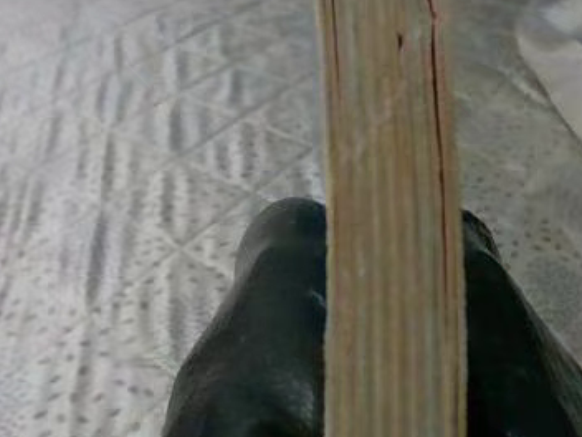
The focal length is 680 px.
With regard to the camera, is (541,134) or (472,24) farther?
(472,24)

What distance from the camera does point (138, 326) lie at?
51.3cm

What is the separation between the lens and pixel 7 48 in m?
0.859

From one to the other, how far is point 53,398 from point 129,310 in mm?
86

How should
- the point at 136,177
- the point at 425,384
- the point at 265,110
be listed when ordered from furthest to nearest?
the point at 265,110
the point at 136,177
the point at 425,384

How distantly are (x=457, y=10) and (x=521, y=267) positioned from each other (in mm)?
514

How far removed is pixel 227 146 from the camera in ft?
2.267

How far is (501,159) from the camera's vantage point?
68.2 centimetres

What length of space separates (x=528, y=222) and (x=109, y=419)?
15.48 inches

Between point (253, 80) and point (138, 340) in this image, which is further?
point (253, 80)

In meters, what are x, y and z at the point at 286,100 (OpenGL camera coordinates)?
(-0.004, 0.135, -0.763)

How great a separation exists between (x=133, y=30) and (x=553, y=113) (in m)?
0.544

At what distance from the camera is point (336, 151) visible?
69 mm

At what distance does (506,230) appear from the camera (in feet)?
1.960

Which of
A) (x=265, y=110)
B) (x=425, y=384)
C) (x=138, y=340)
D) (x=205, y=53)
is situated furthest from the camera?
(x=205, y=53)

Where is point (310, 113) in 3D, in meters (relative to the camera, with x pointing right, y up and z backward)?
(0.022, 0.116, -0.742)

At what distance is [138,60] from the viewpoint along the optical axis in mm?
834

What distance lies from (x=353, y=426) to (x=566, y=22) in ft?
2.409

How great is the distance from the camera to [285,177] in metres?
0.652

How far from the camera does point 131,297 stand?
0.536m

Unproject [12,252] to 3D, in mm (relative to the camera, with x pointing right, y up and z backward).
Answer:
(-234, -28, -576)

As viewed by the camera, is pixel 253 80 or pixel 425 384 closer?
pixel 425 384

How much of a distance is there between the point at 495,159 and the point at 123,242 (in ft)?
1.233
